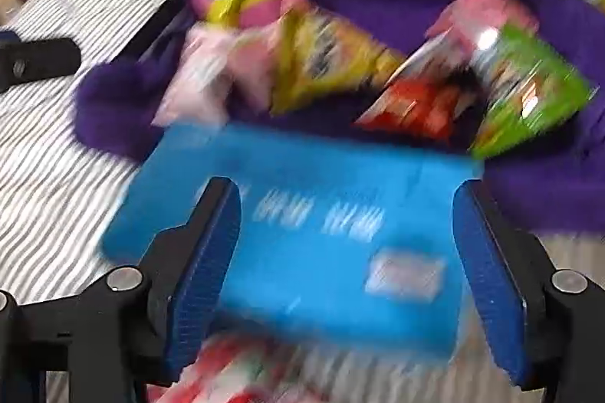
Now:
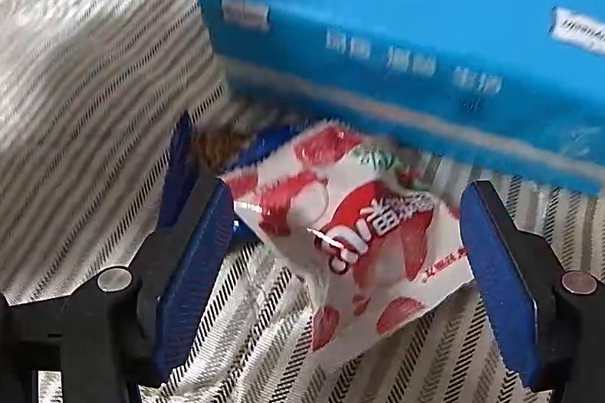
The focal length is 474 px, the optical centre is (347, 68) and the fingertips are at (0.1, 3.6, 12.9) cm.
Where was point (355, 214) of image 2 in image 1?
out of view
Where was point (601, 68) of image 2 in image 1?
[405, 317]
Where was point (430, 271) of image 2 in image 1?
out of view
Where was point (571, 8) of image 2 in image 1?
[394, 244]
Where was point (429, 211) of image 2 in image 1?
out of view
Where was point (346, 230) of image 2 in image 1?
out of view
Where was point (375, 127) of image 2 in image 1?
[253, 330]
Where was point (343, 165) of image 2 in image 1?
[225, 376]
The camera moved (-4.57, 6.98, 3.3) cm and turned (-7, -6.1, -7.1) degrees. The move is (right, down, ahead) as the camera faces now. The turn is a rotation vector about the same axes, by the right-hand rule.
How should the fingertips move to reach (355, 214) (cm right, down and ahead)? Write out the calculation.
Match in image 1: out of view, so can't triangulate
Depth by eye ≈ 13.3 cm
Right of the camera = (x − centre x) × depth ÷ focal length = (355 − 347) × 13.3 ÷ 474 = 0.2 cm
Down from the camera = (y − centre y) × depth ÷ focal length = (214 − 68) × 13.3 ÷ 474 = 4.1 cm
From the fingertips = (right, down, depth) − fingertips = (0.2, 4.1, 13.3) − (0.1, 3.6, 12.9) = (0.1, 0.5, 0.4) cm
Between the fingers? yes
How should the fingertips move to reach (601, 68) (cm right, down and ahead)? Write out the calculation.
Match in image 1: (405, 317)
Lens distortion: too large to triangulate
Depth by eye ≈ 12.6 cm
Right of the camera ≈ 7.5 cm
Down from the camera ≈ 0.0 cm
From the fingertips = (right, down, depth) − fingertips = (7.5, 0.0, 12.6) − (0.1, 3.6, 12.9) = (7.4, -3.6, -0.3) cm
Between the fingers? no
